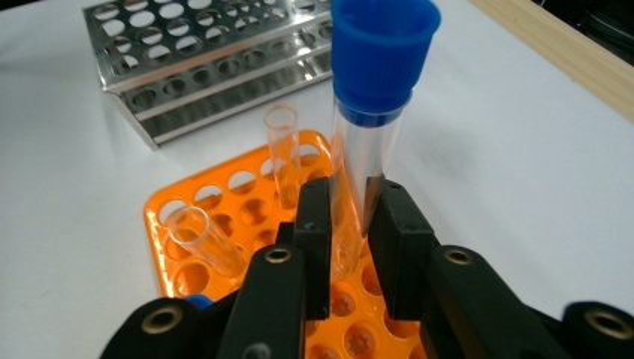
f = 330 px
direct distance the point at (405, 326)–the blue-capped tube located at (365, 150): 13.0 cm
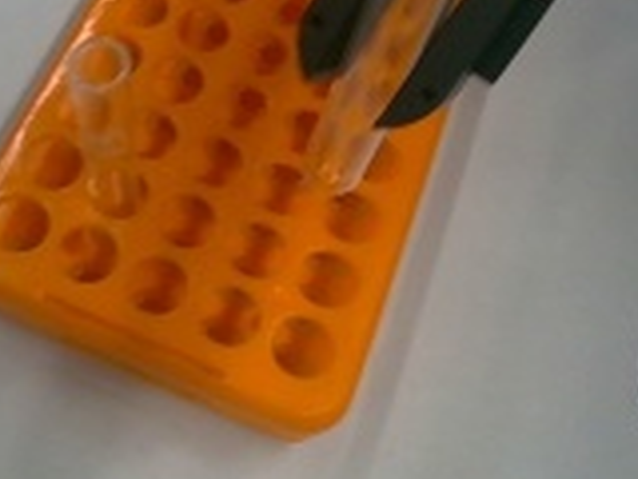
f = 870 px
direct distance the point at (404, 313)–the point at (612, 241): 8.6 cm
